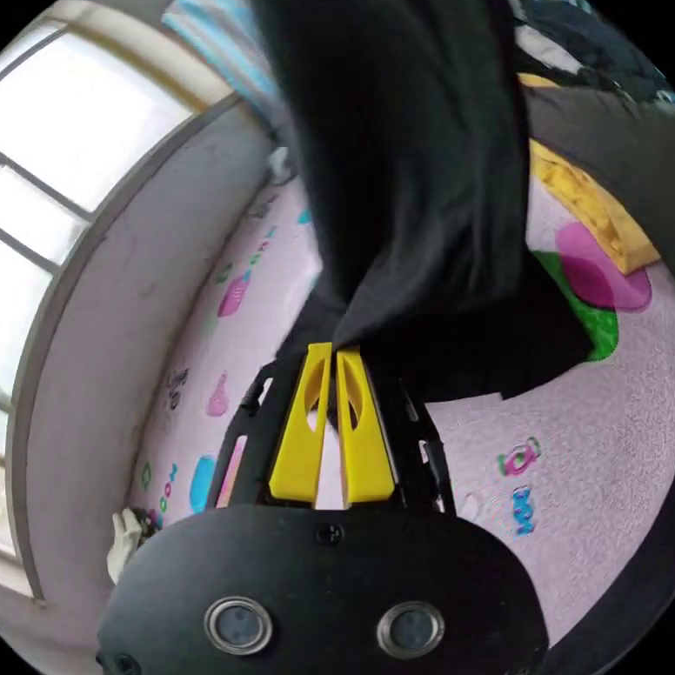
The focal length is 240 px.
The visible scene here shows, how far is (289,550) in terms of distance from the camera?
0.041m

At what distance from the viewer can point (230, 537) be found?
41 mm

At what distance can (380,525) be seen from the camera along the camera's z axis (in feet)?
0.153

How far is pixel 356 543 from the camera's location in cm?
4.3

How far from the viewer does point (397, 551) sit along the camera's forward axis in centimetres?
4.1
